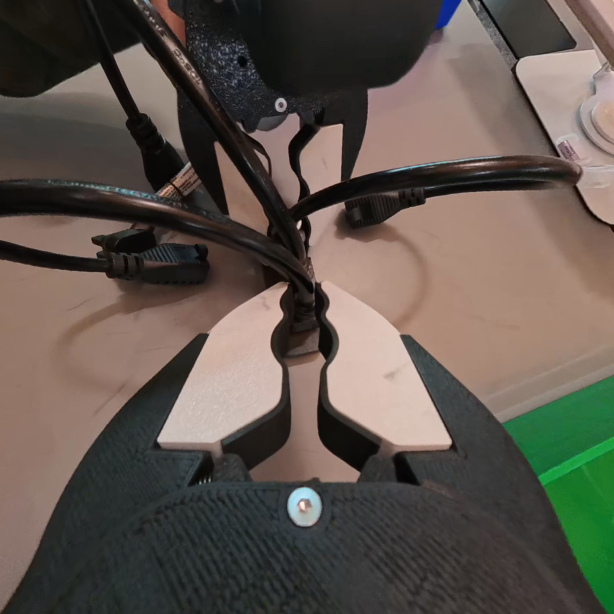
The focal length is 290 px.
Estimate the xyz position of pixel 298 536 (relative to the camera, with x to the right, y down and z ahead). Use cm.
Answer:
(-0.1, 3.6, 4.7)

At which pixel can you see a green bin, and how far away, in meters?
(577,482), 0.234 meters

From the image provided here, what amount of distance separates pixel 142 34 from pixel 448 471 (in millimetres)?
133

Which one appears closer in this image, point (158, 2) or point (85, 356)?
point (158, 2)

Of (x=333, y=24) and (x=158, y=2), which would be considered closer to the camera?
(x=333, y=24)

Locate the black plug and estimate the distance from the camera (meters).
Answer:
(301, 335), 0.238 meters

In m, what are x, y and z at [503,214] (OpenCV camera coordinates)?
(0.196, -0.093, 0.291)

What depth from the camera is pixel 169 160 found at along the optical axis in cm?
22.4

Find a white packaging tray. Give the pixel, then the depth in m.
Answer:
(574, 126), 0.326 m

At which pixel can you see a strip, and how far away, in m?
(167, 260), 0.199 m

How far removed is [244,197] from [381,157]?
0.620 feet

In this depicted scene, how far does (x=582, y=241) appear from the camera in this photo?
294 millimetres

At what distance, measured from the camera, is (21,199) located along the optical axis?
0.06m

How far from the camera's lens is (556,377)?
0.26 m

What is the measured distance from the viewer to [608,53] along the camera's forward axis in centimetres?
23.1

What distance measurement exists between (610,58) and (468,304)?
22.0 cm

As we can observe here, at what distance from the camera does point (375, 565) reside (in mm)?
44

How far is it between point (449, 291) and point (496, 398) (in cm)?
9.6

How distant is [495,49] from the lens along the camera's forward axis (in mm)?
348

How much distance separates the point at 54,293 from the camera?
0.22 m

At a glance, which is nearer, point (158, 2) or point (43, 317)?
point (158, 2)
